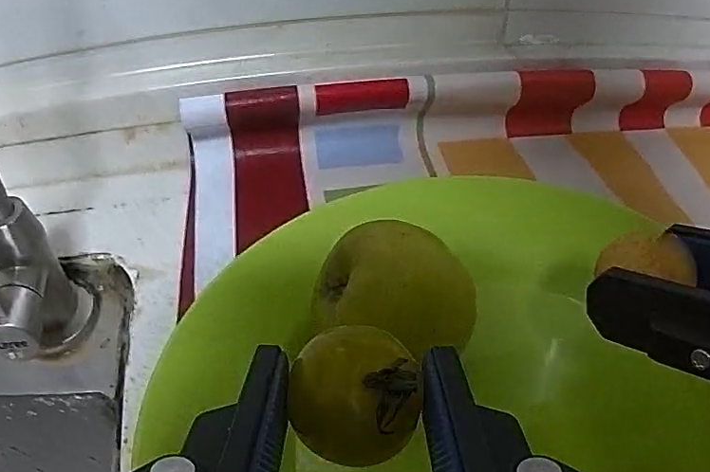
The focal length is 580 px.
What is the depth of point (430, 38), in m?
0.27
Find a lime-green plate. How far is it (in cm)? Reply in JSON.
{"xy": [587, 416], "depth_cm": 17.2}
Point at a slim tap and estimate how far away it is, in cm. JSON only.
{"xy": [19, 272], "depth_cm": 18.7}
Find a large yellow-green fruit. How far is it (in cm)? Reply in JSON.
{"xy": [395, 282], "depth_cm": 15.8}
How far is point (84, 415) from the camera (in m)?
0.20
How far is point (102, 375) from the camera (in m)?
0.21
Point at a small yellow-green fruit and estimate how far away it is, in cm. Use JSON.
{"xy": [351, 395], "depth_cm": 10.6}
